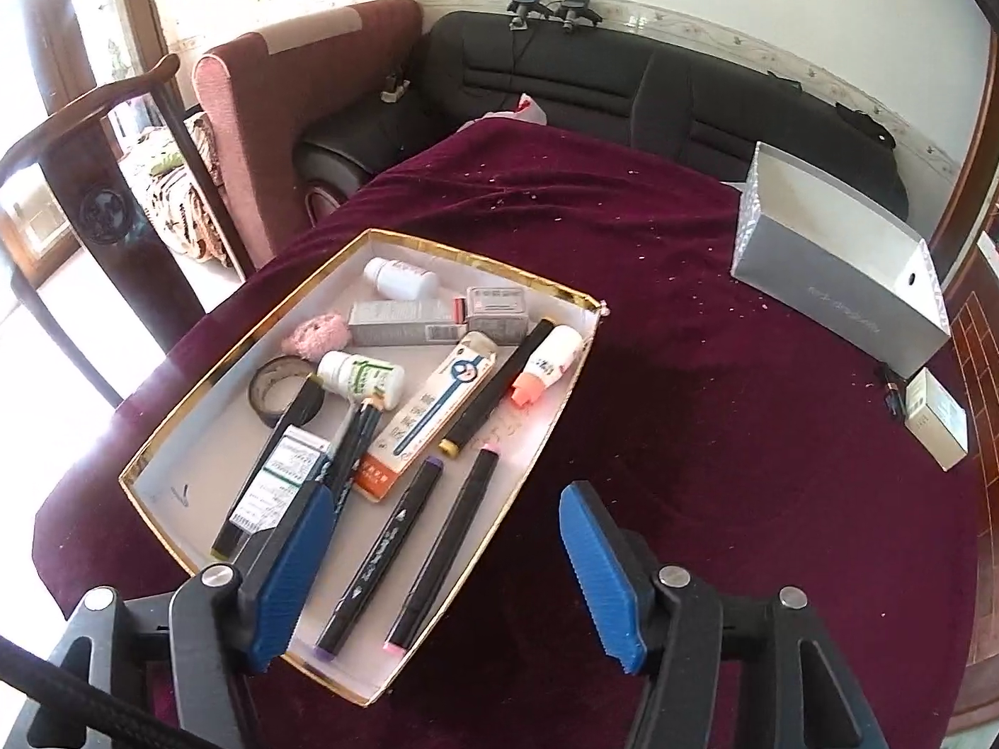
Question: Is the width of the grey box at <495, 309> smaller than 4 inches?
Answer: Yes

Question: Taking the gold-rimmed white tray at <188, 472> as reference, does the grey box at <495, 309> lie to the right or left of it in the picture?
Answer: right

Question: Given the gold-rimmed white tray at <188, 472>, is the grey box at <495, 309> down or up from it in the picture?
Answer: up

